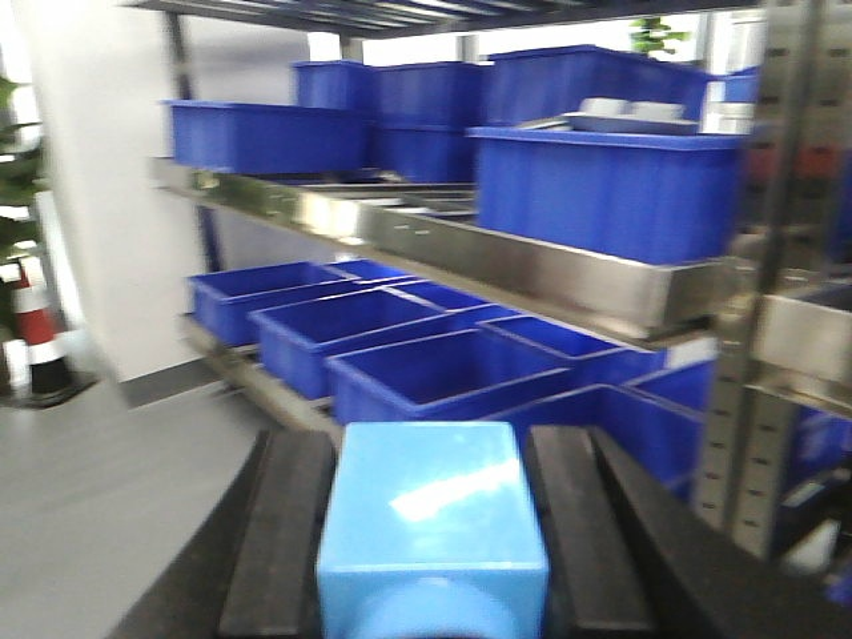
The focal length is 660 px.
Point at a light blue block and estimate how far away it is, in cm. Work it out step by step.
Pixel: (434, 527)
Edge pixels: (324, 530), (541, 530)
Size in pixels = 541 - 324 = 217 px
Physical size ≈ 3.0 cm
Distance from the camera = focal length * physical size / size in pixels = 660 * 3.0 / 217 = 9.1 cm
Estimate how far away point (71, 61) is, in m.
2.03
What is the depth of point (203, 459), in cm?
211.8
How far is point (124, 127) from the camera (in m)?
2.15
